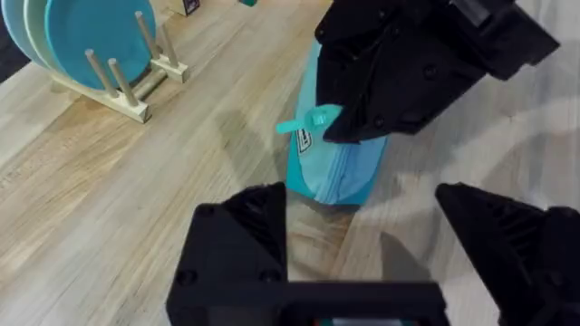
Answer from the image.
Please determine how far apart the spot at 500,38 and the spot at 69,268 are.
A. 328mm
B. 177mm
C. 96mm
A
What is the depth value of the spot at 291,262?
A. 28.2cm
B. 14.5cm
A
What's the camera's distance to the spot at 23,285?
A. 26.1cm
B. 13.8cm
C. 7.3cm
A
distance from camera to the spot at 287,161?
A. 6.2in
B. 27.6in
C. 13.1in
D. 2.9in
C
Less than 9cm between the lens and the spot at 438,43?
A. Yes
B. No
B
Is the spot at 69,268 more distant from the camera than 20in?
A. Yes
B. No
B
